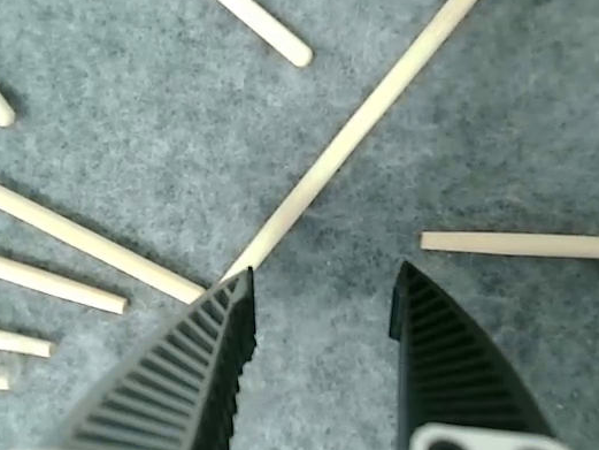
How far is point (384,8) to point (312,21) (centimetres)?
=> 1.9 centimetres
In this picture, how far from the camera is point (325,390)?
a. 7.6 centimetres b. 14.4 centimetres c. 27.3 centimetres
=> b. 14.4 centimetres
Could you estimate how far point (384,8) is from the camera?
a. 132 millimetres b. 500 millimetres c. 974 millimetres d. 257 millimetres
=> a. 132 millimetres
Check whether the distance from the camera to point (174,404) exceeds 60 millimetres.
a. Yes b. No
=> a. Yes
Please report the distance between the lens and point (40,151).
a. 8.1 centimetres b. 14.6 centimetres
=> b. 14.6 centimetres
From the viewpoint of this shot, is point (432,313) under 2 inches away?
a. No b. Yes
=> a. No
